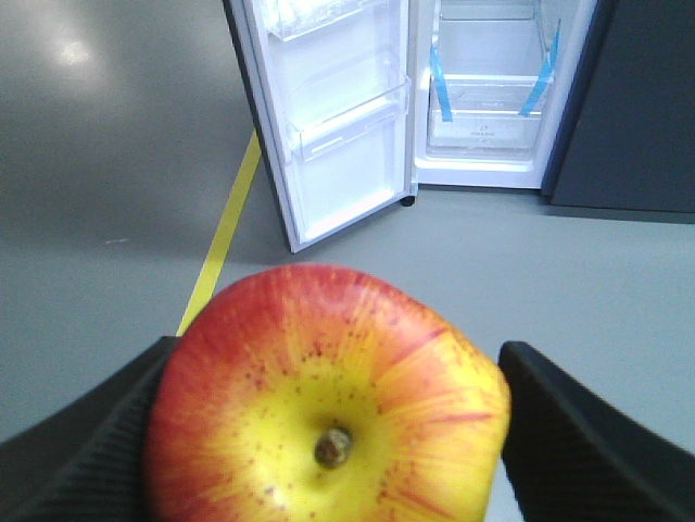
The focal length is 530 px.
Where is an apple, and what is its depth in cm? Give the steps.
Pixel: (319, 397)
Edge pixels: (158, 393), (508, 393)
Apparent span = 508 - 158 = 350 px
Physical span ≈ 6.4 cm
Distance = focal length * physical span / apparent span = 530 * 6.4 / 350 = 9.7 cm
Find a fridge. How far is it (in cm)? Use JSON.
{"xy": [380, 98], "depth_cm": 119.2}
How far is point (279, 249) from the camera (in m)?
1.486
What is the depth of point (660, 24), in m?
1.037
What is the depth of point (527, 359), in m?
0.106
